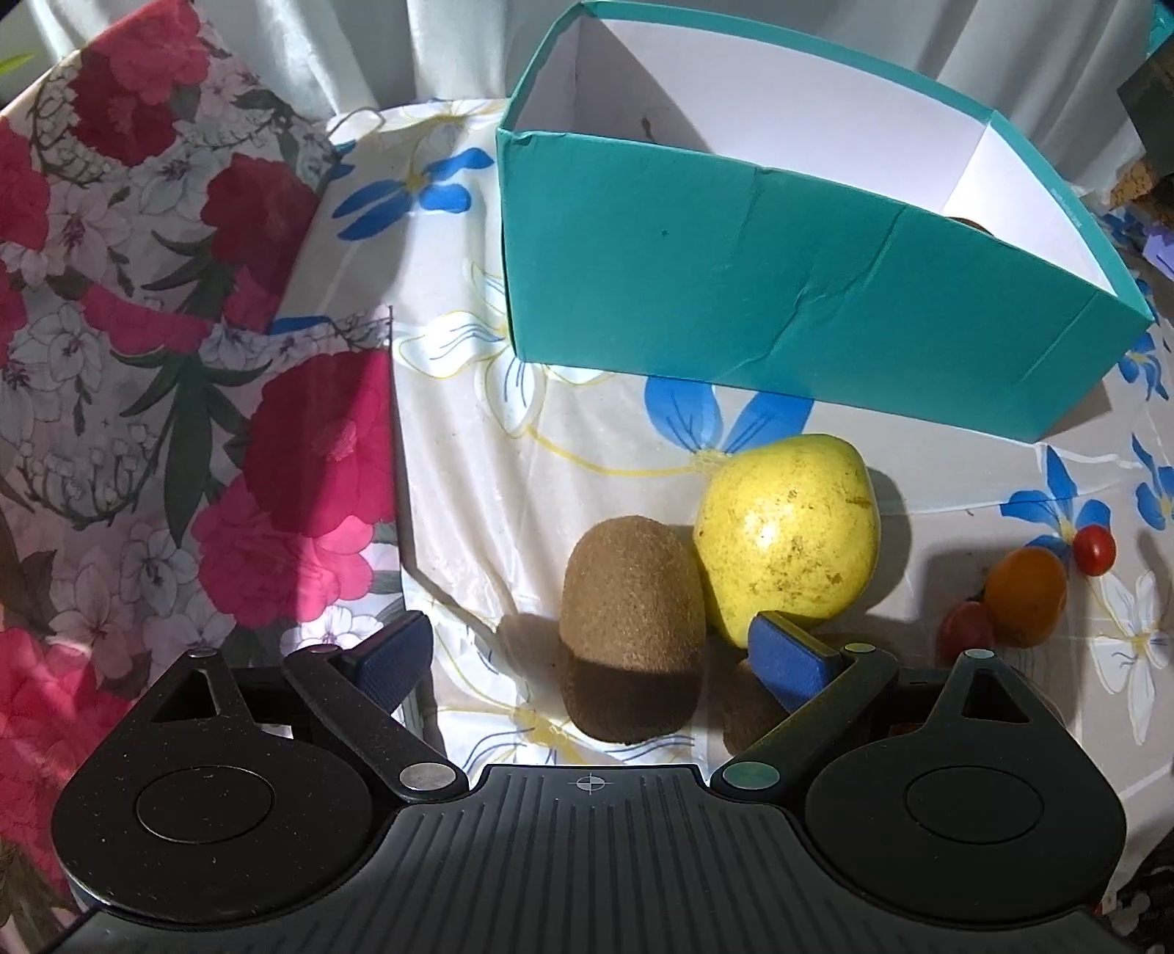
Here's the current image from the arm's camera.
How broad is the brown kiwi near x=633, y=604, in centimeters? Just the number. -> 4.3
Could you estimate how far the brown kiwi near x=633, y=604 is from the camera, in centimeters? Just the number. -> 15.1
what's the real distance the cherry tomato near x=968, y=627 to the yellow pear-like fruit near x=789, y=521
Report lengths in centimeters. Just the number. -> 10.2
